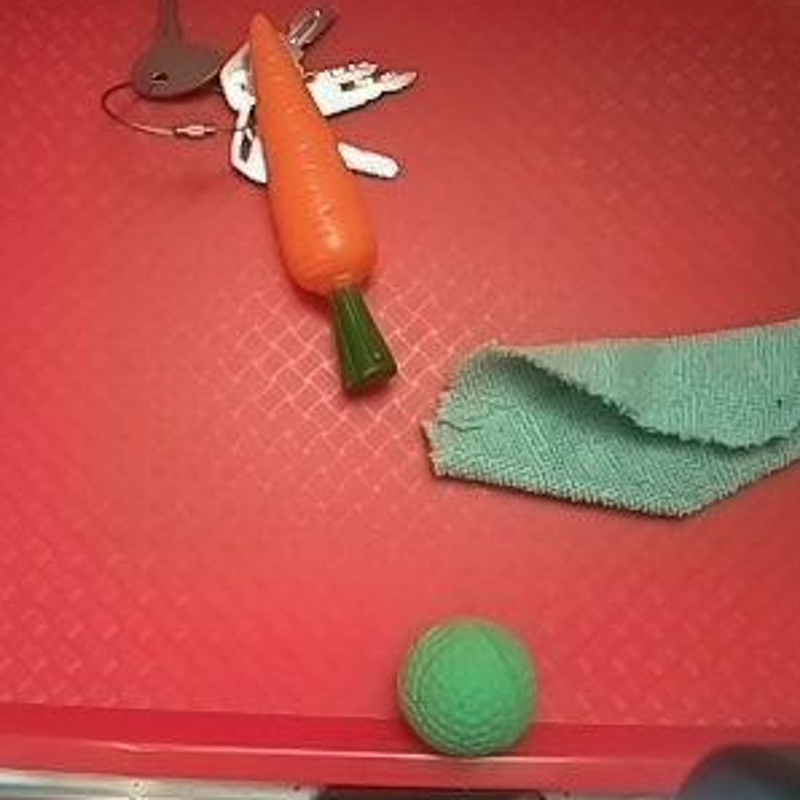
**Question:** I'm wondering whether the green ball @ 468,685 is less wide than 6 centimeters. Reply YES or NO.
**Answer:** YES

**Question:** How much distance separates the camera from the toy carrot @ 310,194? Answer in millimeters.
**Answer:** 280 millimeters

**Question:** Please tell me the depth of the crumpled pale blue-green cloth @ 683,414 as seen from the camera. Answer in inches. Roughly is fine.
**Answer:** 11 inches

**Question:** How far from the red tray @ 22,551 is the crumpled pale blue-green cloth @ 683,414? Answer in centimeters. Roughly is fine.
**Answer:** 22 centimeters

